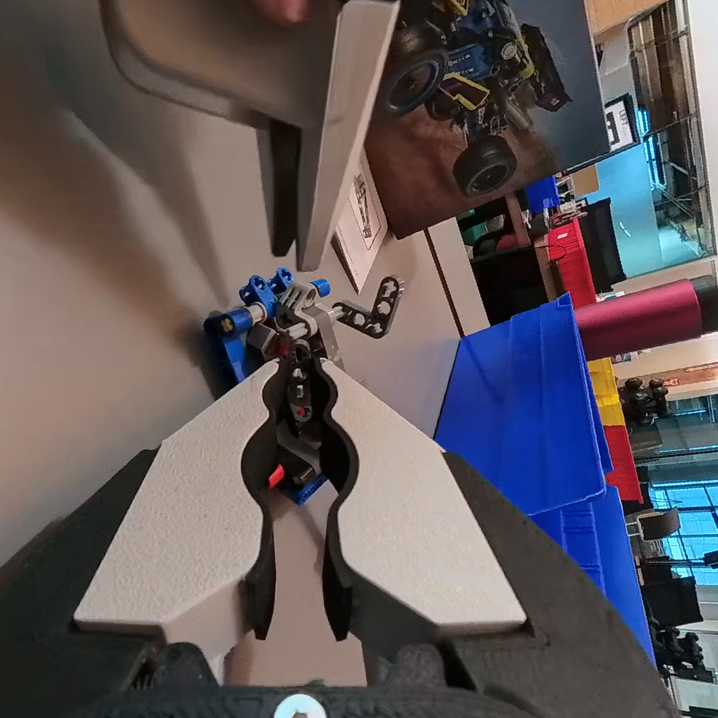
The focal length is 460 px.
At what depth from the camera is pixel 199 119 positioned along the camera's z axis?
7.42 inches

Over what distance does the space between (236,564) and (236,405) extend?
0.146 ft

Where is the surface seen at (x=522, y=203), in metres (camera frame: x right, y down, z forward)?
(0.520, -0.496, 1.660)

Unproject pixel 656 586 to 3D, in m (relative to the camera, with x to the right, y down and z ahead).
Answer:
(2.007, 1.588, 3.304)

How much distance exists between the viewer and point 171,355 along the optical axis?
0.467 feet

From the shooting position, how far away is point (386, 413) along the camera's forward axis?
0.351ft

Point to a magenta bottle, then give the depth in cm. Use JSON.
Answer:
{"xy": [641, 319], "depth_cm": 52.3}

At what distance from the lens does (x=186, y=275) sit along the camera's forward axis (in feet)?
0.521

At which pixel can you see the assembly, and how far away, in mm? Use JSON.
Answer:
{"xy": [273, 319], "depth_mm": 161}

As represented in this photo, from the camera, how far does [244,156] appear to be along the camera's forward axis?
0.212m

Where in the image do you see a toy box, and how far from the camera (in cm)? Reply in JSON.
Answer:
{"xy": [493, 34], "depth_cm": 29.4}

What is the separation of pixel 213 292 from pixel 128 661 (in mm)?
135

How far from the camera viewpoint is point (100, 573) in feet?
0.203

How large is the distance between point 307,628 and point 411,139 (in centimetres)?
30.2

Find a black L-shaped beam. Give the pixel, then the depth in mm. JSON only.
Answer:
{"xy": [380, 310], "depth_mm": 166}

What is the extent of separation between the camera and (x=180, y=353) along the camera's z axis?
0.481 ft

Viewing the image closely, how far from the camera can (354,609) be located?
0.068 metres

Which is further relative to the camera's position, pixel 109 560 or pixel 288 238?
pixel 288 238

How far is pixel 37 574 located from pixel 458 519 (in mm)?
68
